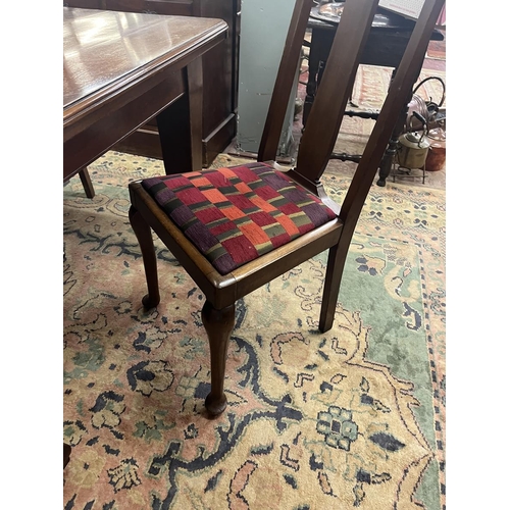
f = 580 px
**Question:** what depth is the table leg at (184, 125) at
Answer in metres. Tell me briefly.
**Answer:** It's 2.04 m away.

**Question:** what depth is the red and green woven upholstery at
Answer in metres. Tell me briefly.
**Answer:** It's 1.73 m away.

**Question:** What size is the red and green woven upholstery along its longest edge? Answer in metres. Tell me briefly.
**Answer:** Maybe 0.56 m.

